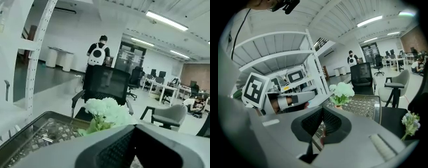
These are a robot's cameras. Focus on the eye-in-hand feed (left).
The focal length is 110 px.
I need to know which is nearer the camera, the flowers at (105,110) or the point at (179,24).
The flowers at (105,110)
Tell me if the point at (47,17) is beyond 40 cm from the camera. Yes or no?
Yes
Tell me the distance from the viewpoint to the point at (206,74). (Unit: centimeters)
About 375.6 cm
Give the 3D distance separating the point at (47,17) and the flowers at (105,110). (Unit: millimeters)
About 649 mm
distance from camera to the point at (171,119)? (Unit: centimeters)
About 101.6 cm
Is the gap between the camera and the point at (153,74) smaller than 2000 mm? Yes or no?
No
